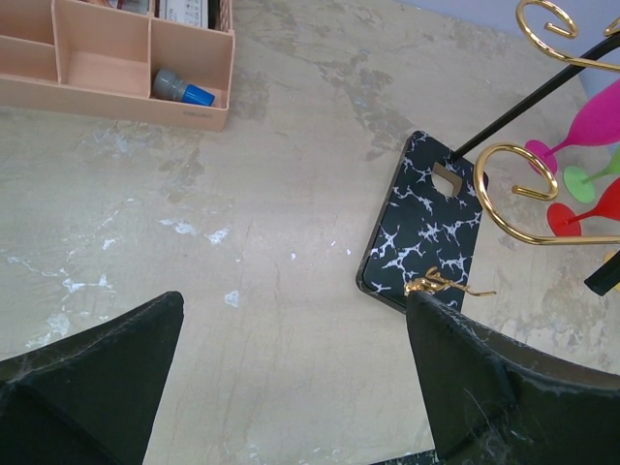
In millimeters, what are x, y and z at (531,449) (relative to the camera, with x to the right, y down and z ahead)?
(39, 39, 67)

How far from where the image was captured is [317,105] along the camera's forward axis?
0.52 m

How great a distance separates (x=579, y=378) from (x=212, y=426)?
13.83 inches

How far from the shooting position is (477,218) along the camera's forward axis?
1.745 ft

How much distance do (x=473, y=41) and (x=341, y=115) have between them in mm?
381

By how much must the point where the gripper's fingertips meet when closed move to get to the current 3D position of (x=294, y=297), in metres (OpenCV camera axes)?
(-0.014, 0.044, 0.270)

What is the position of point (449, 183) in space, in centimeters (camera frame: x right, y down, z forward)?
(19.4, -7.5, 54.0)

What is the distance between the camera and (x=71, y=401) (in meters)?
0.08

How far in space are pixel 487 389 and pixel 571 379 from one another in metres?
0.02

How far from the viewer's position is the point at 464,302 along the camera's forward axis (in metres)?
0.50

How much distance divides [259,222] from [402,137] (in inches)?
10.51

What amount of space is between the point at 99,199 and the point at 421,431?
427 millimetres

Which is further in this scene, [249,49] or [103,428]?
[249,49]

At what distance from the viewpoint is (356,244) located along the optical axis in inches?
18.49

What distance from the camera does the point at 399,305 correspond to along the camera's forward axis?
0.45 m

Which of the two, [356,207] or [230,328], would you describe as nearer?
[230,328]

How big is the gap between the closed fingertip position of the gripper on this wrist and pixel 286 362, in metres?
0.27

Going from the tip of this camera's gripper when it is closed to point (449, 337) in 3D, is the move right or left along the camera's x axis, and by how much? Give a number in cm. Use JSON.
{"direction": "right", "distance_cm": 4.6}

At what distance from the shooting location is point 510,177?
61.6 cm

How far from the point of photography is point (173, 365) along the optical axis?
0.35m

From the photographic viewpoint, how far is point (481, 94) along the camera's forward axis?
666 mm

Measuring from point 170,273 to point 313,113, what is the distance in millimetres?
284

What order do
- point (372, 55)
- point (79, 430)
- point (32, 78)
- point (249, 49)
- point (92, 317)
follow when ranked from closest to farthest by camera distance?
1. point (79, 430)
2. point (92, 317)
3. point (32, 78)
4. point (249, 49)
5. point (372, 55)

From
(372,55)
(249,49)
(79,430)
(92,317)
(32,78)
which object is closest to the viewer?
(79,430)

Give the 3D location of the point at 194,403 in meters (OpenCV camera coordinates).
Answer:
(-0.113, 0.157, 0.350)

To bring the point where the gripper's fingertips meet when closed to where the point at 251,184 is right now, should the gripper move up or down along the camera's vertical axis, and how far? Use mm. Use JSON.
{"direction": "up", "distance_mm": 85}

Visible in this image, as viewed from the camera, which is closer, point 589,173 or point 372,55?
point 372,55
